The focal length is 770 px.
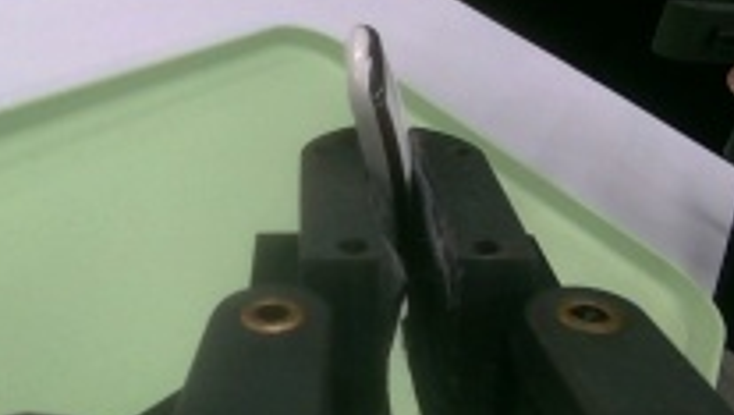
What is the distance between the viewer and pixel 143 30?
0.374 meters

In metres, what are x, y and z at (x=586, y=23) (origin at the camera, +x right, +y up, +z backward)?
(0.319, 0.271, -1.130)

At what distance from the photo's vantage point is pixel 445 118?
1.356 ft

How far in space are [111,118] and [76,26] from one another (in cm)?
7.5

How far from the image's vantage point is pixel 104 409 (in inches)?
8.37

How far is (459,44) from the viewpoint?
0.533 metres

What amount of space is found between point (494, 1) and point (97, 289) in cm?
104.0

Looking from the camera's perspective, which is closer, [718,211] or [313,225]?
[313,225]

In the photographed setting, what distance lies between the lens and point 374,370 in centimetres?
7.8

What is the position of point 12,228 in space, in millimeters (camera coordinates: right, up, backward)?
(-116, -7, -244)

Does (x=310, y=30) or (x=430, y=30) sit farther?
(x=430, y=30)

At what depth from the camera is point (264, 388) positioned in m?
0.062

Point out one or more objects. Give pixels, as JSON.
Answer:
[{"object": "handle", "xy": [374, 93]}]

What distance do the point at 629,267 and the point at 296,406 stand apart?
1.175 ft

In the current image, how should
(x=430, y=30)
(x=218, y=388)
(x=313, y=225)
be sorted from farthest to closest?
1. (x=430, y=30)
2. (x=313, y=225)
3. (x=218, y=388)

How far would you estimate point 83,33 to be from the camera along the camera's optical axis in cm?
34.9

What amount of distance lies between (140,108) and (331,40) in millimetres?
138

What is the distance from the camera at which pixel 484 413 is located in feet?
0.264
